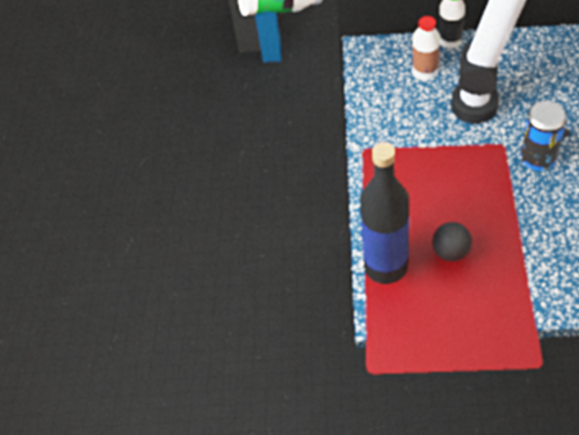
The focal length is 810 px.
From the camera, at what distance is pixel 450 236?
131.0 centimetres

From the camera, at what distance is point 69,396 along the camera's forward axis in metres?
2.32

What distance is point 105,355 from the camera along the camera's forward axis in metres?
2.38

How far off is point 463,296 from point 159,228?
146.7 cm

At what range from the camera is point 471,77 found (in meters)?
1.43

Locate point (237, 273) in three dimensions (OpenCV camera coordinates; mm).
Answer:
(-152, 168, 2481)

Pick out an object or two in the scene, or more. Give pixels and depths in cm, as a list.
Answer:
- bottle (385, 221): 119.8 cm
- ball (452, 241): 130.8 cm
- can (543, 134): 136.3 cm

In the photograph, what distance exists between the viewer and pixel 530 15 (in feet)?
5.79

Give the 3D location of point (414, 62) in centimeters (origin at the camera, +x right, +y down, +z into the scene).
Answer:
(24.8, -30.7, 158.8)

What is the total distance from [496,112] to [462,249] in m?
0.35

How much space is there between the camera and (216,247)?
254.4 cm

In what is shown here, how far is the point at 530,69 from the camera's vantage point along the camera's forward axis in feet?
5.23

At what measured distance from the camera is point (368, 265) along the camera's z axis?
132.4 cm
